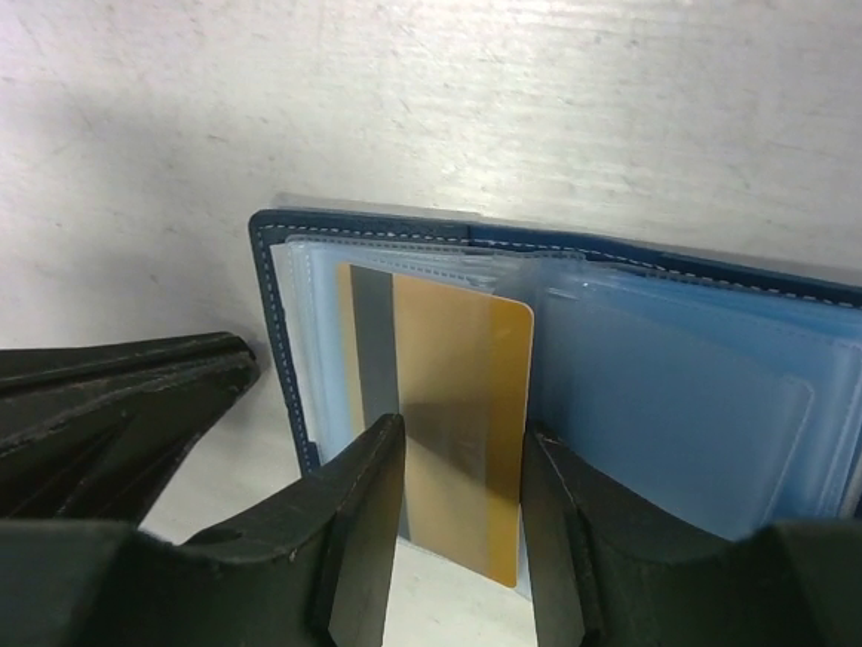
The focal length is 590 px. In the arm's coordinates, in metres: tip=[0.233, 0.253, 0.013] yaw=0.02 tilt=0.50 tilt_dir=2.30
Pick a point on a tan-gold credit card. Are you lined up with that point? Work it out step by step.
Tan-gold credit card: at (436, 352)
Going straight down, the gripper lands at: (460, 427)
Offset right in the image: about -0.005 m
Offset up in the image: about 0.023 m
Image right, in the arm's axes = (cos(yaw), sin(yaw)) = (cos(0.02), sin(0.02)) = (1.000, 0.020)
Image up, in the arm's axes = (-sin(yaw), cos(yaw)) = (-0.020, 1.000)
Move = offset right * image right + offset up * image up = -0.005 * (1.000, 0.020) + 0.023 * (-0.020, 1.000) = (-0.005, 0.023) m
Goal = tip + move = (0.233, 0.253) + (-0.005, 0.023) = (0.228, 0.276) m
Distance to move = sqrt((-0.005)^2 + 0.023^2) = 0.024 m
Lined up (within 0.02 m)? 0.024 >= 0.02, so no
